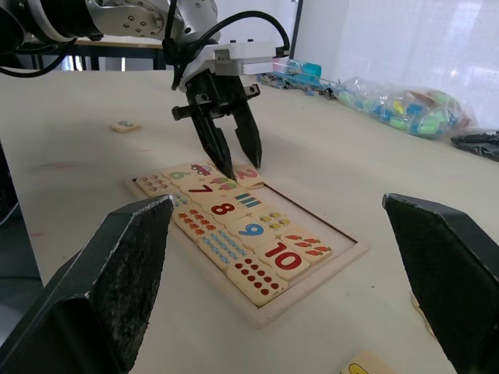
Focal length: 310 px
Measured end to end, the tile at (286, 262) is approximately 3.6 cm.
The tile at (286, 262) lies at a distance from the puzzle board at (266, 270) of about 1.8 cm.
